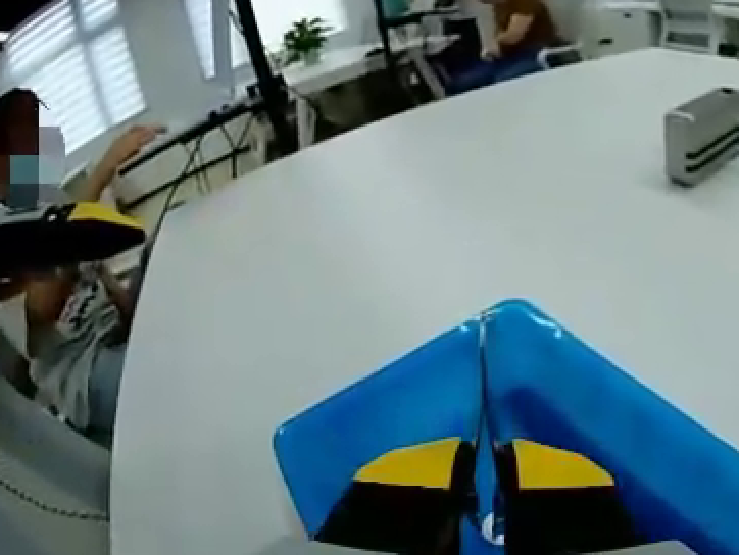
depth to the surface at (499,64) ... 180 cm
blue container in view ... Yes
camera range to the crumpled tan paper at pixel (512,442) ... No crumpled tan paper visible
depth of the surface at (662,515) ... 12 cm
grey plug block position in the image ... (705,133)
